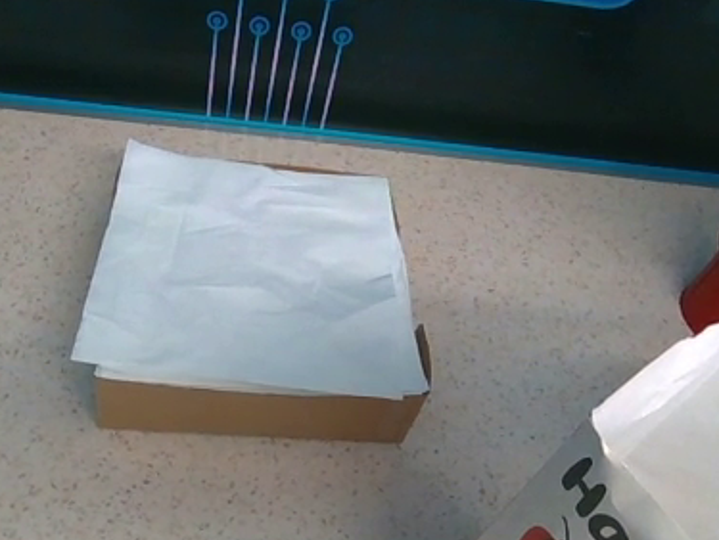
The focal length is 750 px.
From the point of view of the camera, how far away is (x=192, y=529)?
1.408ft

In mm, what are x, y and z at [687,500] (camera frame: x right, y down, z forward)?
(93, 66, 219)

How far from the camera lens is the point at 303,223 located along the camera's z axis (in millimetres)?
544

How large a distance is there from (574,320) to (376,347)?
0.721ft

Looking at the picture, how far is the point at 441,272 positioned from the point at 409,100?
0.646ft

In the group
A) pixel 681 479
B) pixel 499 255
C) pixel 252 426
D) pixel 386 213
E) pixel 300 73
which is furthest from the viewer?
pixel 300 73

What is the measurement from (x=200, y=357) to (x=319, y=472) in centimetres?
11.0

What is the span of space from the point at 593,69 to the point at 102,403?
1.775 ft

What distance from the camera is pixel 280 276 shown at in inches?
19.80

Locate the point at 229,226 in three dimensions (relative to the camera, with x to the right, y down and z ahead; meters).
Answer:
(-0.093, -0.030, 0.525)

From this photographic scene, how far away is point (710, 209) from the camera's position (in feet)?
2.534

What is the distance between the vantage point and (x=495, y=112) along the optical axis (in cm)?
75.6

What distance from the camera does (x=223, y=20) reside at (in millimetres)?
654

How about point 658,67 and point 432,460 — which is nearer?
point 432,460

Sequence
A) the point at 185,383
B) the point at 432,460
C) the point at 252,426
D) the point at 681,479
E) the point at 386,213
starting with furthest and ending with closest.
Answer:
the point at 386,213, the point at 432,460, the point at 252,426, the point at 185,383, the point at 681,479

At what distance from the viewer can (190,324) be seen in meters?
0.459

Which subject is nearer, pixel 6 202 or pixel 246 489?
pixel 246 489

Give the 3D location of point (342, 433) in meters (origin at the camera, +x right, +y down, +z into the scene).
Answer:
(-0.012, 0.108, 0.486)

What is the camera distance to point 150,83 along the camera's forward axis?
0.689 m

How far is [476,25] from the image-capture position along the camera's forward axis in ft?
2.253

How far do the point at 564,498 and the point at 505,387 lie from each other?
330mm

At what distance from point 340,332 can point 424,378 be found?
0.060 m

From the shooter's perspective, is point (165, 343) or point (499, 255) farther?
point (499, 255)
